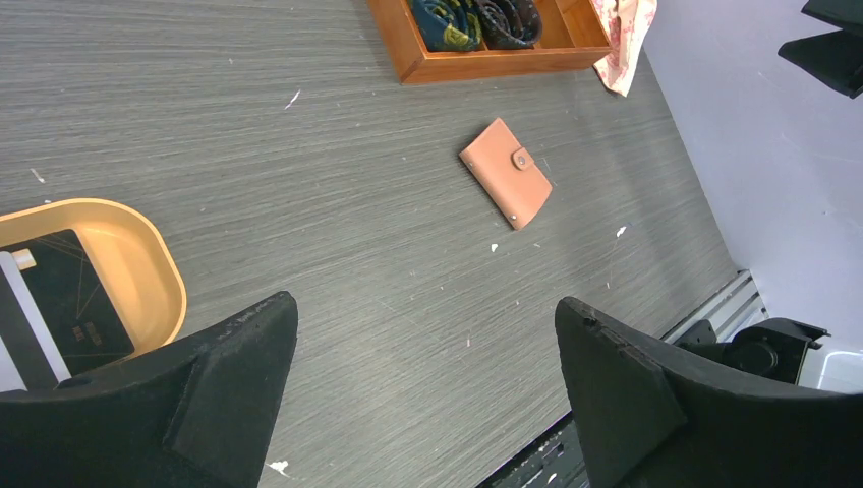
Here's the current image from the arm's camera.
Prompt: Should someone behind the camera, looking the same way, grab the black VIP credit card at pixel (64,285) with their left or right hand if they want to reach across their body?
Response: Right

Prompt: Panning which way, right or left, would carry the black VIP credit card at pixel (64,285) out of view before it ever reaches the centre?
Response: Right

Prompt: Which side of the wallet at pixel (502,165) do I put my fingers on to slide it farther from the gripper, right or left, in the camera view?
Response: Left

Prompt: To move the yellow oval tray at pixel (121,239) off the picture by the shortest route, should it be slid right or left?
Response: Left

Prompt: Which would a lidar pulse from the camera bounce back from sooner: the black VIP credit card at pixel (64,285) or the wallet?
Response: The black VIP credit card

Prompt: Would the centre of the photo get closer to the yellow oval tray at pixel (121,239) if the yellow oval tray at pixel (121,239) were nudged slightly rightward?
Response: Yes

